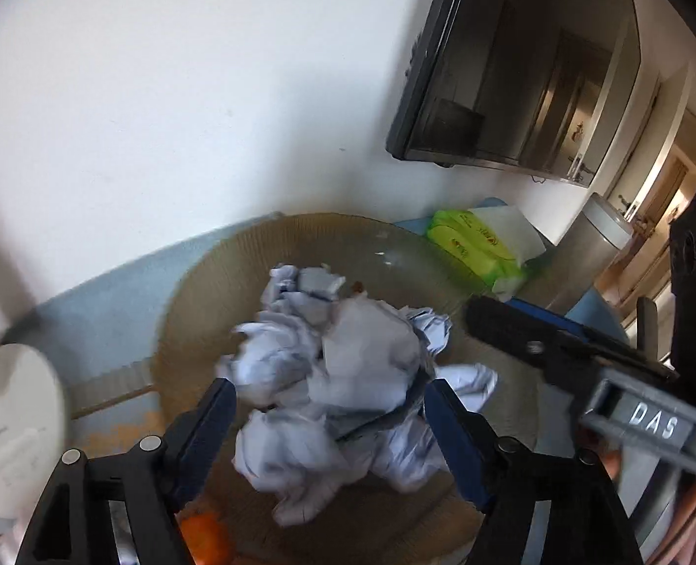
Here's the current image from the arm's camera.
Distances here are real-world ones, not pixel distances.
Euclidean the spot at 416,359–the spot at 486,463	10 centimetres
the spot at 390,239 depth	28 centimetres
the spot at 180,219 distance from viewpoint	23 centimetres
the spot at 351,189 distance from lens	34 centimetres
